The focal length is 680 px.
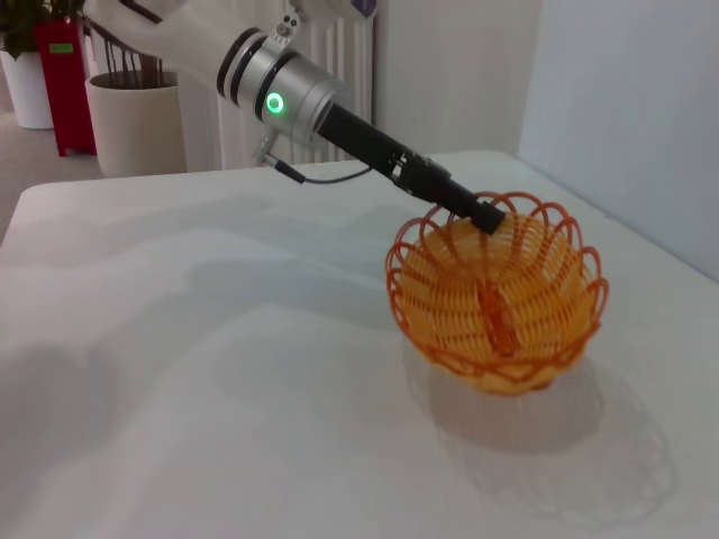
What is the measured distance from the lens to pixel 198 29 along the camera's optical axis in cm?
46.5

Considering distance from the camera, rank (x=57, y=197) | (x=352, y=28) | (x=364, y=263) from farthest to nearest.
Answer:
(x=352, y=28) > (x=57, y=197) > (x=364, y=263)

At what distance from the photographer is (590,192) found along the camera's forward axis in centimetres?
75.8

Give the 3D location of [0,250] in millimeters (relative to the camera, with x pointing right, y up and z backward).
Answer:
(-320, 17, -600)

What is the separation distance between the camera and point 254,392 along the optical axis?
446mm

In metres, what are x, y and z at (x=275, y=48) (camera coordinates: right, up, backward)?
(-0.062, 0.152, -0.469)

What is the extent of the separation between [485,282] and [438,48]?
987 mm

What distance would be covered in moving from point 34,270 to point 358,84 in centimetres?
129.7

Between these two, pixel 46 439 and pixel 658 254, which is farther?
pixel 658 254

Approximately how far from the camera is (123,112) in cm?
191.5

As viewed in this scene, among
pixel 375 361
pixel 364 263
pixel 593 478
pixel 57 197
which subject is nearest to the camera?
pixel 593 478

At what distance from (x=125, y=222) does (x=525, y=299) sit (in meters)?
0.410

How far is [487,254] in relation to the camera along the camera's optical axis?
50.0cm

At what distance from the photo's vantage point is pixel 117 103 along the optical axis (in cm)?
190.2

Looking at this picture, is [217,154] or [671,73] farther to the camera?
[217,154]

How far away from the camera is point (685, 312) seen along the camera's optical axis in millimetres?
549

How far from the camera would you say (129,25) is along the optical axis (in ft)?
1.525

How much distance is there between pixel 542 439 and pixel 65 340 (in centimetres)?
33.6

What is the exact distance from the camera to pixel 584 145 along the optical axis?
0.758 metres

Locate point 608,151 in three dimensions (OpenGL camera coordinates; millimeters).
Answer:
(254, 126, -721)

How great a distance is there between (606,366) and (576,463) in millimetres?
107

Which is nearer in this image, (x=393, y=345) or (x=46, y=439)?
(x=46, y=439)

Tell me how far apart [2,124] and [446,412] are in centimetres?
327.4
